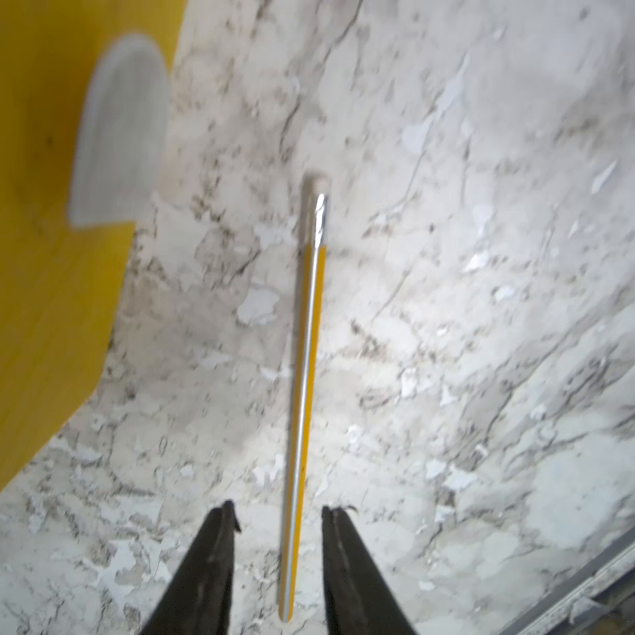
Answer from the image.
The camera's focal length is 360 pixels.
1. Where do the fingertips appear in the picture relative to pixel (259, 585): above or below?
above
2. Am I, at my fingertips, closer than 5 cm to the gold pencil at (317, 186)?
no
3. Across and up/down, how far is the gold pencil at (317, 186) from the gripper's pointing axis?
1.4 cm to the right, then 7.3 cm up
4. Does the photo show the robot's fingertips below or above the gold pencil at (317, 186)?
below
